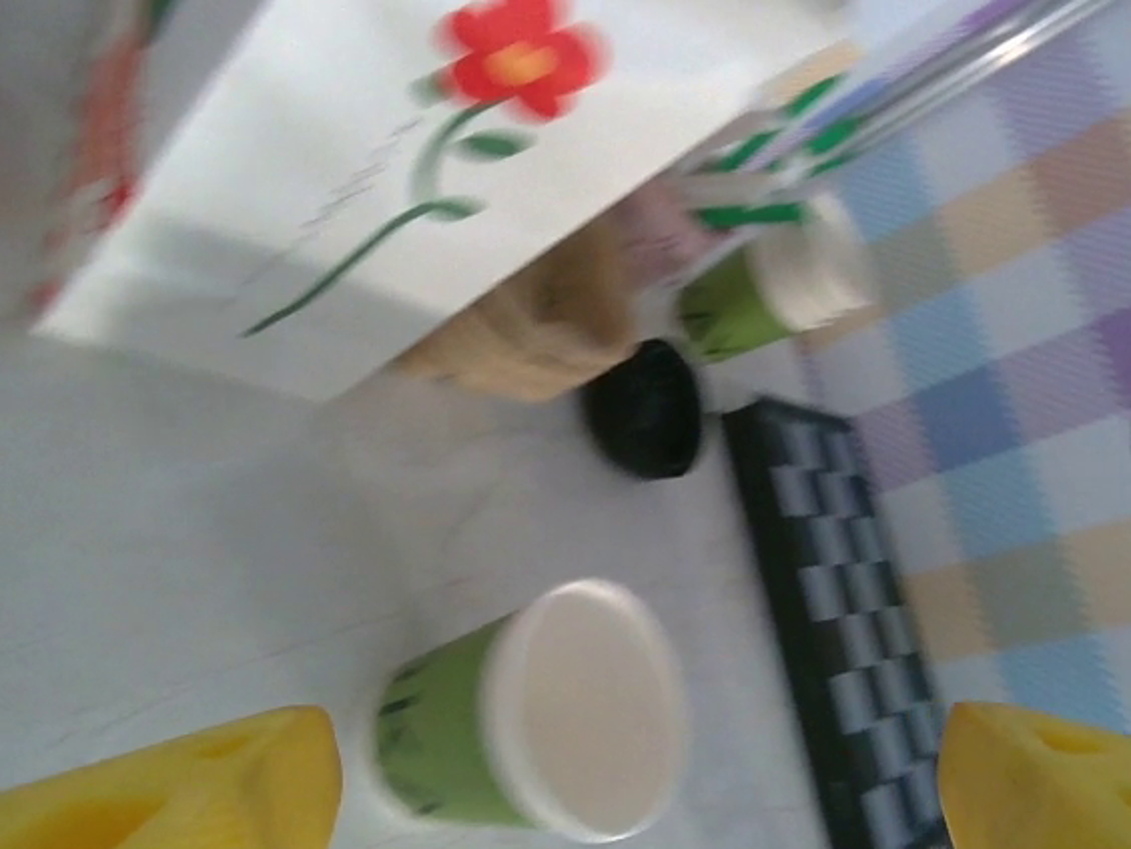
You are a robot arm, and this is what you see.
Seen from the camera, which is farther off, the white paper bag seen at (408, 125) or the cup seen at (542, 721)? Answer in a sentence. Looking at the white paper bag seen at (408, 125) and the cup seen at (542, 721), the one further back is the cup.
